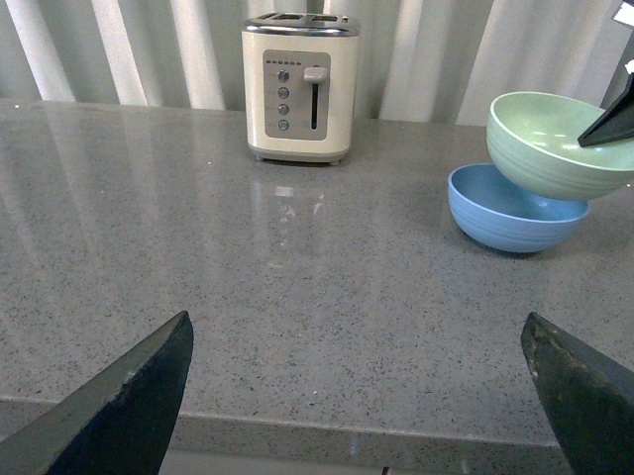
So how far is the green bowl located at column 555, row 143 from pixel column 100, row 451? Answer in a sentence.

The green bowl located at column 555, row 143 and pixel column 100, row 451 are 47.6 cm apart.

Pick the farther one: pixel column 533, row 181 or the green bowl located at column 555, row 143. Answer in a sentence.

Comparing how far pixel column 533, row 181 and the green bowl located at column 555, row 143 are from the camera, the farther is the green bowl located at column 555, row 143.

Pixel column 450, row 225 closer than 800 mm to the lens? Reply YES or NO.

YES.

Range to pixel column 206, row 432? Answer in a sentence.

In camera coordinates, pixel column 206, row 432 has a depth of 24.4 cm.

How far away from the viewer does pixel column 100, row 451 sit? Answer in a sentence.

Pixel column 100, row 451 is at a depth of 6.4 cm.

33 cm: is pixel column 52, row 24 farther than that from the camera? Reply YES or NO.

YES.

